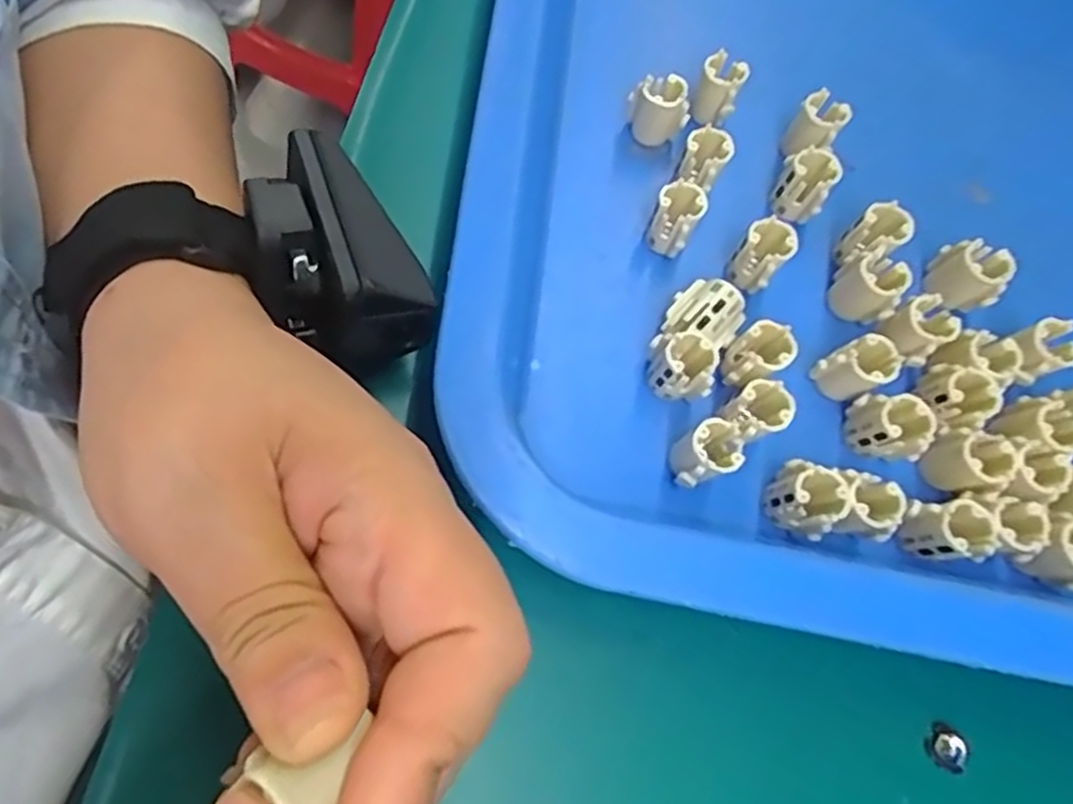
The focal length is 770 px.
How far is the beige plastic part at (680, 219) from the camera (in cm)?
24.0
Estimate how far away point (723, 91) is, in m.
0.252
